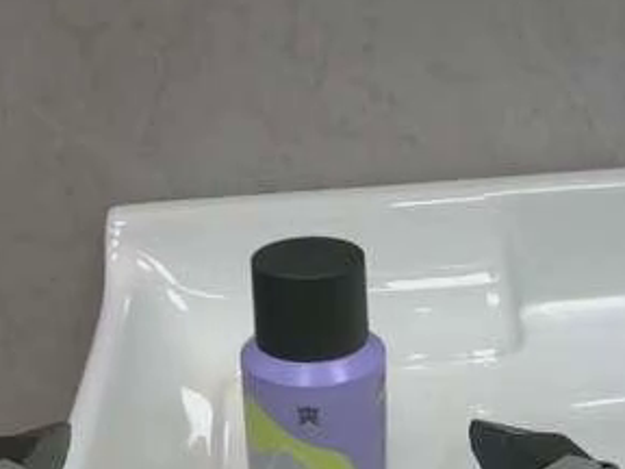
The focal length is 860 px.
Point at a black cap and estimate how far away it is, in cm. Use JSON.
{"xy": [307, 279], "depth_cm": 23.7}
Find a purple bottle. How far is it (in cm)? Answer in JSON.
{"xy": [313, 359], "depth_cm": 24.1}
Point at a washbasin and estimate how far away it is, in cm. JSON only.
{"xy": [621, 311], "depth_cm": 46.2}
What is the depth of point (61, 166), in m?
0.47
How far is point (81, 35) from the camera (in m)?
0.44
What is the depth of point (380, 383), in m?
0.25
